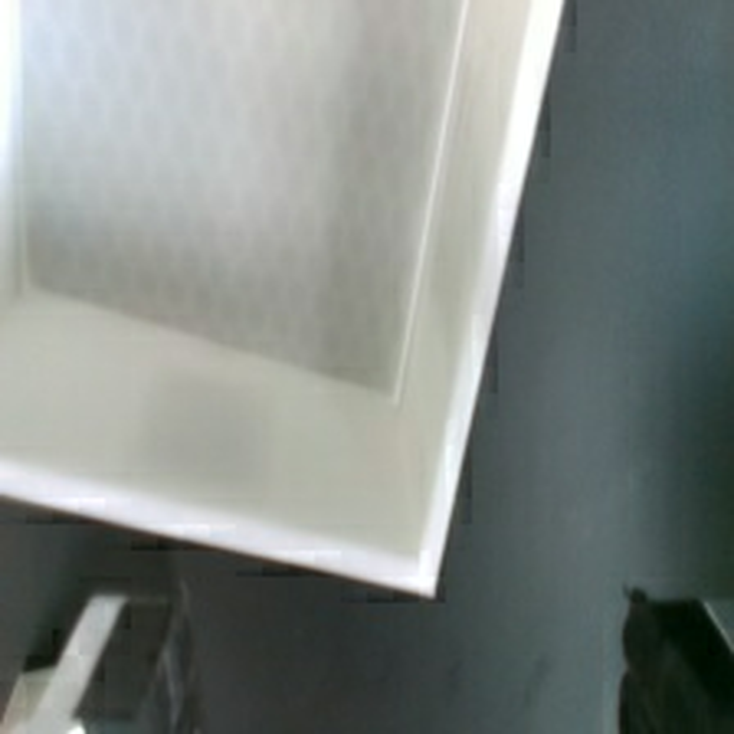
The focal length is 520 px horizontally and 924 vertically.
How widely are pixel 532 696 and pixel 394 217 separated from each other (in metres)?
0.118

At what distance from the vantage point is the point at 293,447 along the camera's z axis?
12.2 centimetres

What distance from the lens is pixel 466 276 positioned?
9.8cm

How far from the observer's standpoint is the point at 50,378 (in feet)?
0.373

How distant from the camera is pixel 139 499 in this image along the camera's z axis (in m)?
0.102

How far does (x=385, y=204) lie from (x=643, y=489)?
10.3cm

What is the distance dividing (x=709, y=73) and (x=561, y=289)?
0.152 ft

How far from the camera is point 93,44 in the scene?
0.114 meters

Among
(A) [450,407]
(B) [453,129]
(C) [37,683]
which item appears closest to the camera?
(A) [450,407]

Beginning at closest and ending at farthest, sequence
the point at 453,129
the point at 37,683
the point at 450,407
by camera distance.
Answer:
the point at 450,407
the point at 453,129
the point at 37,683

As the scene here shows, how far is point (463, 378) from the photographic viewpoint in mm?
98

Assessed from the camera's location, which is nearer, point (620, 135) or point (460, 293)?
point (460, 293)

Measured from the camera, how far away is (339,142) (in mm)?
124

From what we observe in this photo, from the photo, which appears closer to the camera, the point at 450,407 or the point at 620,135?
the point at 450,407

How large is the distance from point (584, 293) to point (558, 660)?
3.14 inches

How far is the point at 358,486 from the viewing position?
12.0 cm

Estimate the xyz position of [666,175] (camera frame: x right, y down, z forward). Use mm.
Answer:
(79, -28, 139)

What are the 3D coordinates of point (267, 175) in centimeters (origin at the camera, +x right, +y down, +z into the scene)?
(-2.5, -2.5, 12.5)

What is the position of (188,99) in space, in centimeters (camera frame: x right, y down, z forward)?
(-4.2, -3.4, 11.9)

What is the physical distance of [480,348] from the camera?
0.096m

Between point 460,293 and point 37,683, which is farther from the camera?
point 37,683

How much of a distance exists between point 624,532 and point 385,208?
0.342 ft

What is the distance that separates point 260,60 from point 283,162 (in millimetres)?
14
